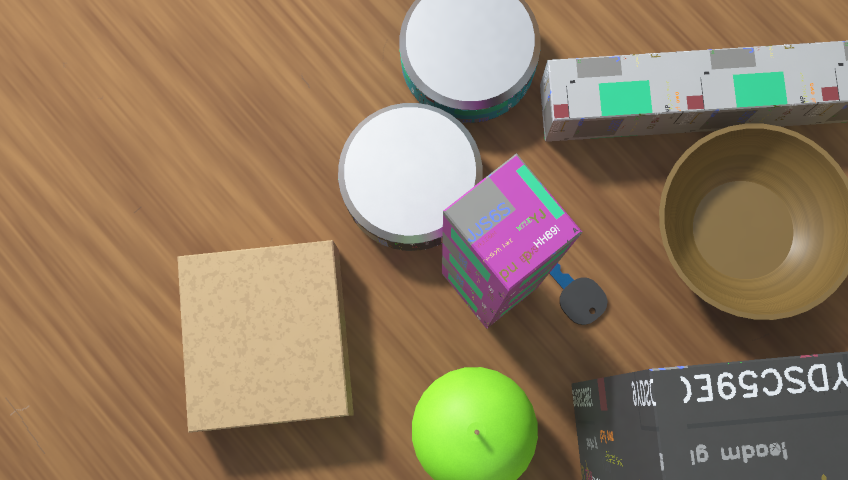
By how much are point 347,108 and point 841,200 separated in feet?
0.99

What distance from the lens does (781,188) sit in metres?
0.58

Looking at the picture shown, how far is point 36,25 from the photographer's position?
618mm

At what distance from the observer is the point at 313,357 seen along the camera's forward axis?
54.4cm

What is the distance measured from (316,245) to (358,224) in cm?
3.1

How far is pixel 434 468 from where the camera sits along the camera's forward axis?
1.696 ft

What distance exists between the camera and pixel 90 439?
22.54 inches

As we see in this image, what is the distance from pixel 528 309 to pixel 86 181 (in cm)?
28.5

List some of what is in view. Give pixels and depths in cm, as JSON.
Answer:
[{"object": "can", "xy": [407, 173], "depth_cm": 56.1}, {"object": "bowl", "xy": [757, 221], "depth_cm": 58.5}]

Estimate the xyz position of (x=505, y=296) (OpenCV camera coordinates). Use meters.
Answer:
(0.035, 0.024, 0.411)

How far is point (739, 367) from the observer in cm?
35.9

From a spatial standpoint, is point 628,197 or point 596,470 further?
point 628,197

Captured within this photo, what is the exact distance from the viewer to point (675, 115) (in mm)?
560

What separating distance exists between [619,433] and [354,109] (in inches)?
10.84

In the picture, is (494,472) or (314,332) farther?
(314,332)

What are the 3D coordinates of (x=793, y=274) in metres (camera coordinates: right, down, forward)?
(0.220, 0.021, 0.573)

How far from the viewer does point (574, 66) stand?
0.56m

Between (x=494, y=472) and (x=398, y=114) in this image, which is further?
(x=398, y=114)
